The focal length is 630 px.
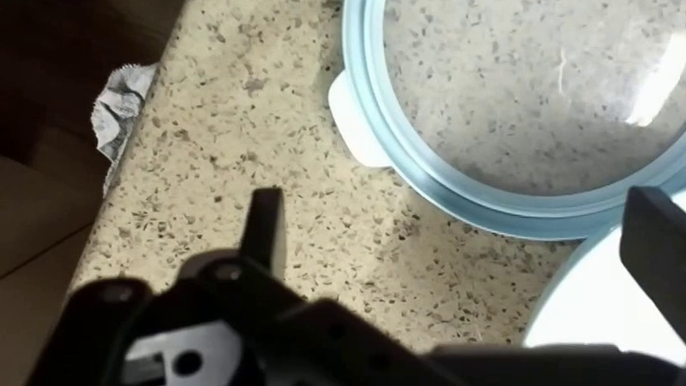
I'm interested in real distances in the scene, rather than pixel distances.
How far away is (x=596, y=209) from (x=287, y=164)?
14.4 cm

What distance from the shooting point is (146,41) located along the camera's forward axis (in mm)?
1109

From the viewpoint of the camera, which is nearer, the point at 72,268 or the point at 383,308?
the point at 383,308

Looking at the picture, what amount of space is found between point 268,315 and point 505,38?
217 mm

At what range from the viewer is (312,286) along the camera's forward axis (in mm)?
306

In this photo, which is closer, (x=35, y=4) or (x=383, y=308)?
(x=383, y=308)

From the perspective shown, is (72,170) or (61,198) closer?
(61,198)

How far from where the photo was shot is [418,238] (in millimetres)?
300

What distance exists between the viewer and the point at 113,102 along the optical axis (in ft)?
1.203

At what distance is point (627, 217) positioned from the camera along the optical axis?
16.0 cm

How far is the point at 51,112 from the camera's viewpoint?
113.1cm

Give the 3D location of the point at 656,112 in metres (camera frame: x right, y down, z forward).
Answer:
(0.143, -0.037, 0.285)

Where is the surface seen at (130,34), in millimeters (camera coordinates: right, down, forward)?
(-383, -285, 1108)

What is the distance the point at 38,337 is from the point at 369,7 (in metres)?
0.548

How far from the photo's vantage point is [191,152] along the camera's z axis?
29.4 cm

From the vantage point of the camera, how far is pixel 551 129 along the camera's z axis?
28.7cm

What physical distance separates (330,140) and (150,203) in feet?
0.300

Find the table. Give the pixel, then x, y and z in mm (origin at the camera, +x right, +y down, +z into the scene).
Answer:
[252, 134], at (-43, -28, 292)
